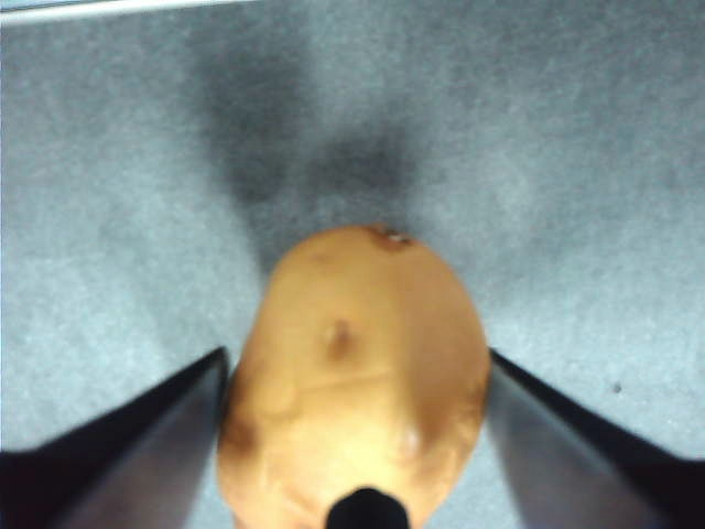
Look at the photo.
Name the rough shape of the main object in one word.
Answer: Oval
how far away is the potato @ (353, 376) from the camera in this shot
Answer: 9.5 centimetres.
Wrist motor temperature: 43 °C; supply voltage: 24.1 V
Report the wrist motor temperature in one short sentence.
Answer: The wrist motor temperature is 43 °C.
How far into the scene is point (367, 30), counting from the camera?
Answer: 12.0 centimetres.
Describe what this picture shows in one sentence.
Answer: A close-up view shows a yellowish-brown, potato-like object between two dark, blurry gripper fingers, above a grey surface.
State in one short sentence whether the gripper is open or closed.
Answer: The gripper is open, with its fingers apart on either side of the object.
